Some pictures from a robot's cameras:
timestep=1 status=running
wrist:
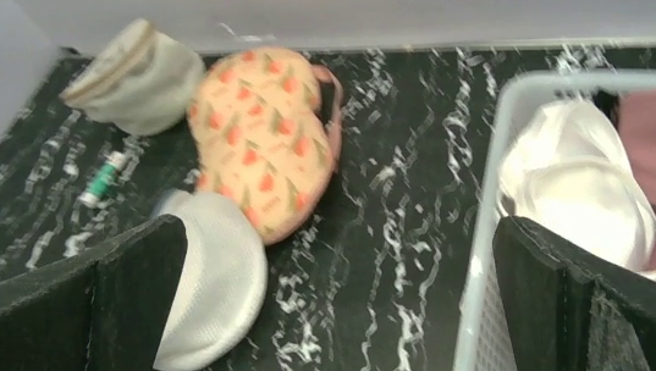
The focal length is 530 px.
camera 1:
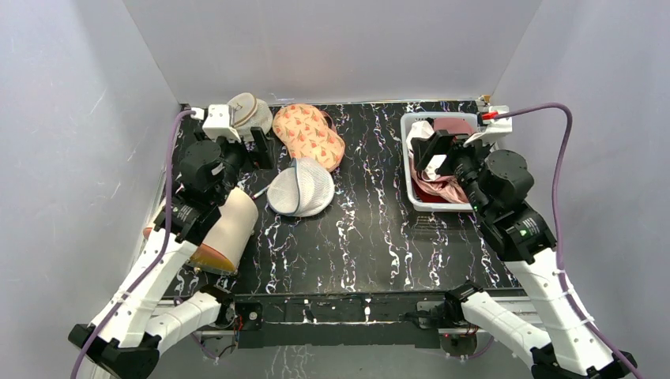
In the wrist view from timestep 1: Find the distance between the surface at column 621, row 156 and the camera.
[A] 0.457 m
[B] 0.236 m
A
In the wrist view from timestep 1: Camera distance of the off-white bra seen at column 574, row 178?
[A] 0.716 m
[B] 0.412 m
B
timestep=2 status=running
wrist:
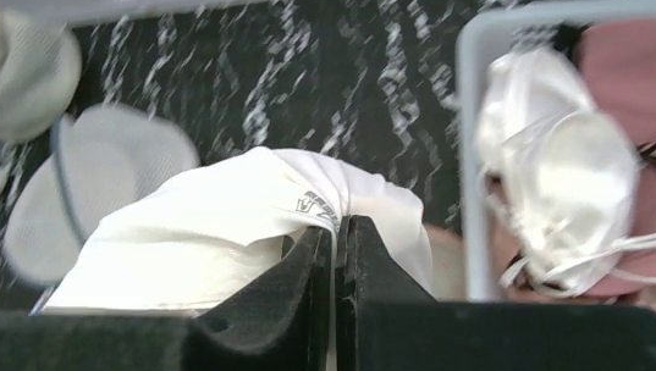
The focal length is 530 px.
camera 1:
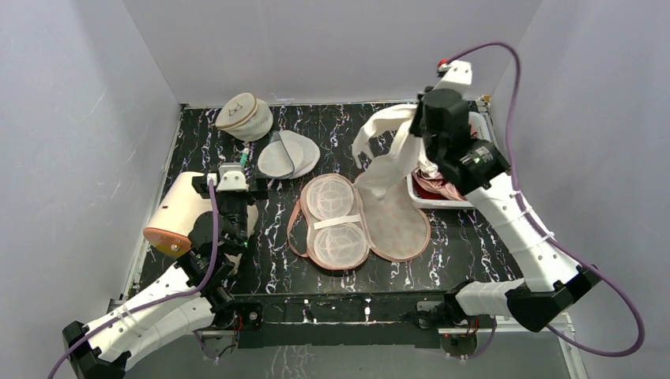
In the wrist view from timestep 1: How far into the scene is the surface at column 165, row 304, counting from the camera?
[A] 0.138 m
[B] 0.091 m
A
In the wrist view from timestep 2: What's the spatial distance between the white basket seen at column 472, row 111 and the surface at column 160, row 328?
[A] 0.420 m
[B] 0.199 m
A
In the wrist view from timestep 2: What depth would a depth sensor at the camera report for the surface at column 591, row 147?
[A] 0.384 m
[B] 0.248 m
A
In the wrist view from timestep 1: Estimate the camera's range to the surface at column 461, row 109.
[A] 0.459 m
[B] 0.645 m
B
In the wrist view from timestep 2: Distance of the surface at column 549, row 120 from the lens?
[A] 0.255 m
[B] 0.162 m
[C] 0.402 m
C
